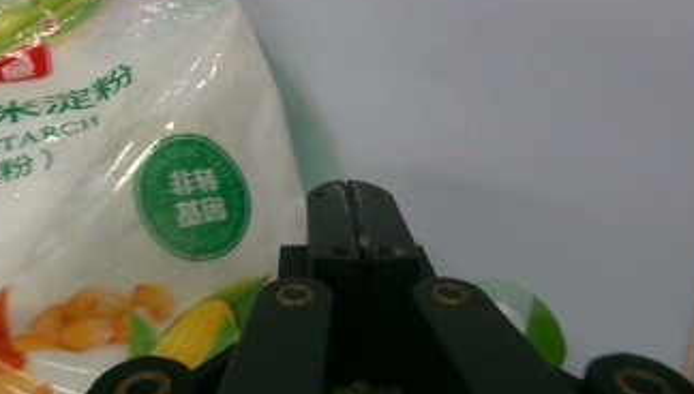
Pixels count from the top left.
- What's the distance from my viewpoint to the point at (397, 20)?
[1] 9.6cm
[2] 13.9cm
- 2
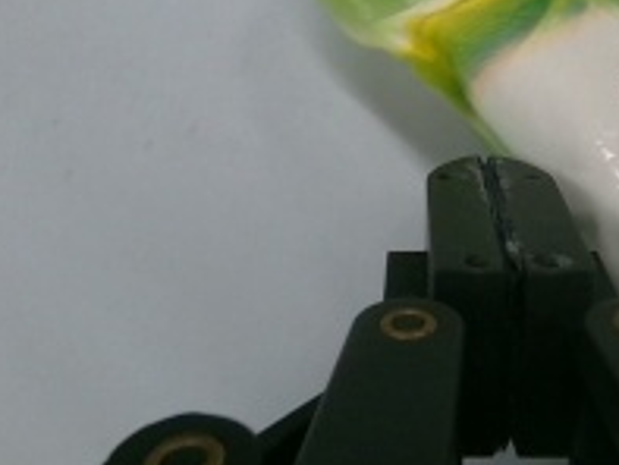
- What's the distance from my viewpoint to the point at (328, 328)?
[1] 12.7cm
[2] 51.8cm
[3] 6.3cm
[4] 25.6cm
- 1
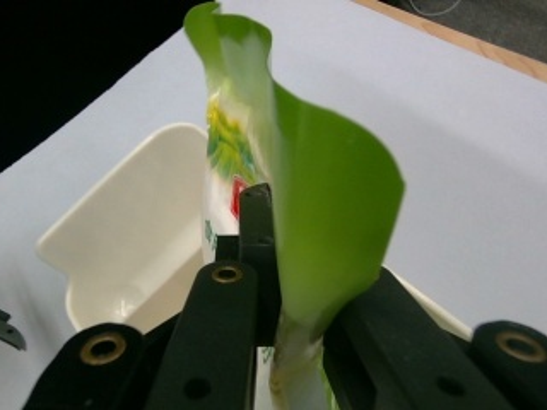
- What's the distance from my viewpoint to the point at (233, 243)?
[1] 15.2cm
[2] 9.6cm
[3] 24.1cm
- 2
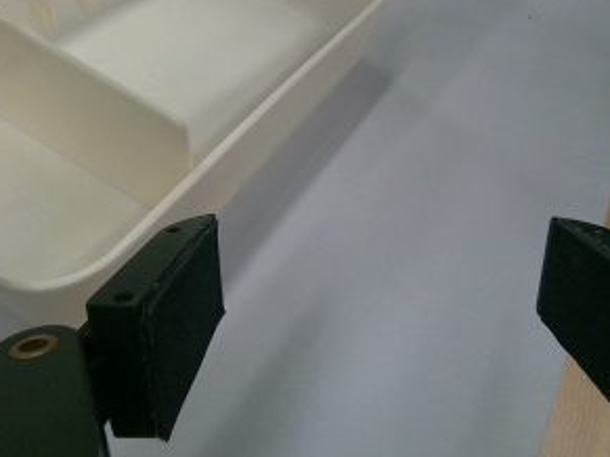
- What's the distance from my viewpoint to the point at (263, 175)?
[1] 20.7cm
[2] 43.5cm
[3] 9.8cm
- 1
